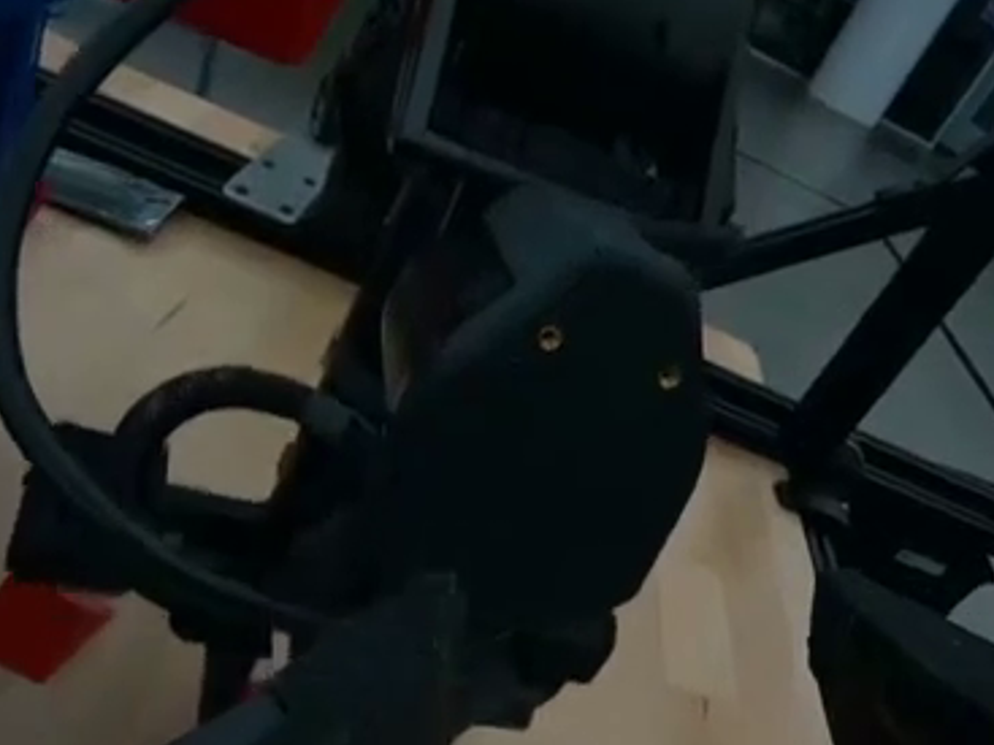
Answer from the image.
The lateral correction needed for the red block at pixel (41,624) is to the left.
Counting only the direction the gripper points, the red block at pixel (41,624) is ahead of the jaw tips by 17 cm.
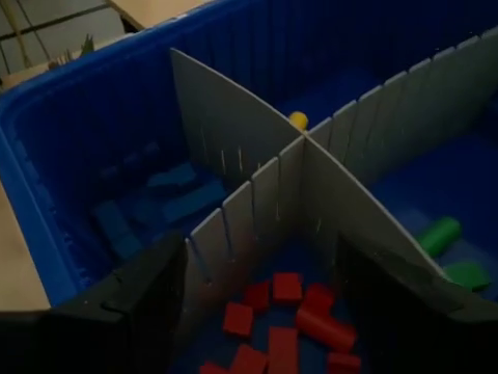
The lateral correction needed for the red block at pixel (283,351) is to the right.
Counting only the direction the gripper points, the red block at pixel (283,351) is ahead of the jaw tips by 16 cm.
